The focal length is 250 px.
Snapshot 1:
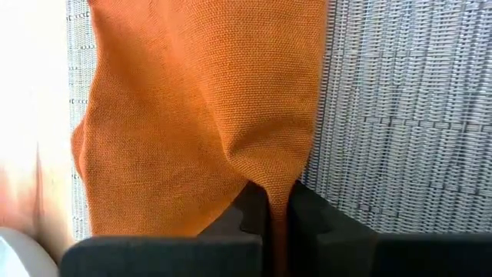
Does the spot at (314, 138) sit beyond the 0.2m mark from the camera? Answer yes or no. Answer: No
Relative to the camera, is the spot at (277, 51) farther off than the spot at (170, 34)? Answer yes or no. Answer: No
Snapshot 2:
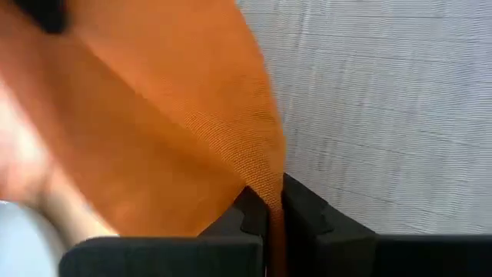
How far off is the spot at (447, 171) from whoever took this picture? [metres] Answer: 0.140m or so.
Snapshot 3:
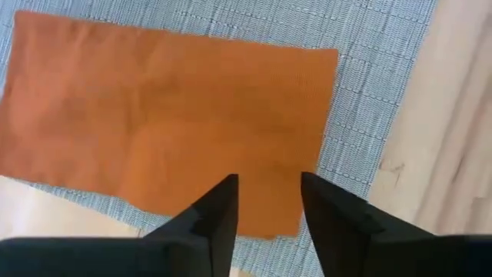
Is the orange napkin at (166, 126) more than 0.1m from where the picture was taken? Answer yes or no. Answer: Yes
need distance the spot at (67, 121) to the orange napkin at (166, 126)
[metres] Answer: 0.080m
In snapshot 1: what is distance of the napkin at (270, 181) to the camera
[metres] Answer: 0.082m.
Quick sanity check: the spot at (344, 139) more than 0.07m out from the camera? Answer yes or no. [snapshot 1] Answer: Yes
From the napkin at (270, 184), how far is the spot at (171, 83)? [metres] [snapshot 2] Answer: That's roughly 0.064m.
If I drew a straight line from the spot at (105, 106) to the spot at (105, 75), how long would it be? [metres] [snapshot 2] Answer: I'd say 0.015m.
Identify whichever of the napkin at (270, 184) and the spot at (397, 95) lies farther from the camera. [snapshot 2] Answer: The spot at (397, 95) is farther.
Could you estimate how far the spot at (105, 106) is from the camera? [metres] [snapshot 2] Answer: Depth: 0.124m.
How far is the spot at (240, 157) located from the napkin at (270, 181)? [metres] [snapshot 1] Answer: I get 0.014m.
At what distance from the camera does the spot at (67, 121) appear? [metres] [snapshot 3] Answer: I'd estimate 0.189m.
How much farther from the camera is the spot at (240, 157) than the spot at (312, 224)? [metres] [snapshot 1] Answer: Around 0.025m, I think.
